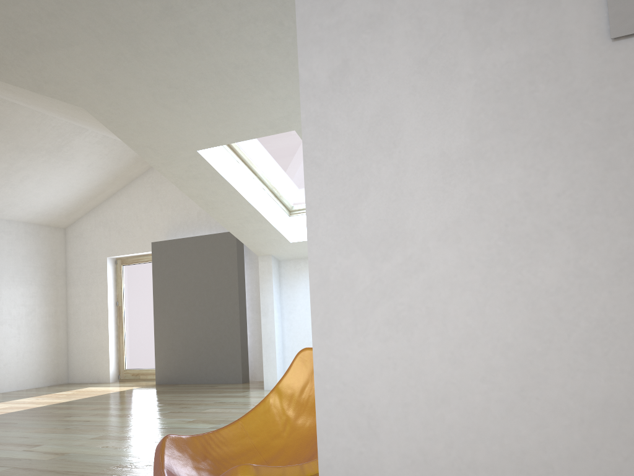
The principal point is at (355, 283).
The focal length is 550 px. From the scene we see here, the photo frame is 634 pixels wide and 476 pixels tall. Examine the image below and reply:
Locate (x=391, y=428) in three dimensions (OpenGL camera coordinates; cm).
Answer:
(5, -18, -70)

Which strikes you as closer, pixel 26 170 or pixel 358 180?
pixel 358 180

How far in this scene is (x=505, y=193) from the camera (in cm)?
65

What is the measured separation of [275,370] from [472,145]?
652cm

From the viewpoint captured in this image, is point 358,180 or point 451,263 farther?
point 358,180

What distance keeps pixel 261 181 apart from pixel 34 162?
3.99m

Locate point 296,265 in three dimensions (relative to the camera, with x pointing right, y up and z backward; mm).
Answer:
(-760, 233, -7108)

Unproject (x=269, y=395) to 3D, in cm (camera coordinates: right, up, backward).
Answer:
(-31, -40, -197)

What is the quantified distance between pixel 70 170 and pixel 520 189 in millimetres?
9108

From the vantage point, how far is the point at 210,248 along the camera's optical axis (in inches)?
326

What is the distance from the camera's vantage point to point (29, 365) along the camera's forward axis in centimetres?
909

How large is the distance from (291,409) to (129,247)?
27.2ft

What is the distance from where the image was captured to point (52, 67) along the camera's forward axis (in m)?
4.33

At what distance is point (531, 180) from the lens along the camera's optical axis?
64 centimetres

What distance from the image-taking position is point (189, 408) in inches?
227

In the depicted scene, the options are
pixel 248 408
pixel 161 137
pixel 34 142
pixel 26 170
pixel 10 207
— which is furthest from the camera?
pixel 10 207

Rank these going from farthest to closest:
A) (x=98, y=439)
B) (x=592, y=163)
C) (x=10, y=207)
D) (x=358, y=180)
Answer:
(x=10, y=207), (x=98, y=439), (x=358, y=180), (x=592, y=163)

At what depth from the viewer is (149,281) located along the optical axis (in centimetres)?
940

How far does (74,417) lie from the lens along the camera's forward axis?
5550mm

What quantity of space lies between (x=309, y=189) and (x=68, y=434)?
468cm

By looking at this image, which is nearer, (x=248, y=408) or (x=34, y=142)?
(x=248, y=408)

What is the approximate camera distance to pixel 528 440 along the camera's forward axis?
24.9 inches

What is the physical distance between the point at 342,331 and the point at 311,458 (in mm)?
1166
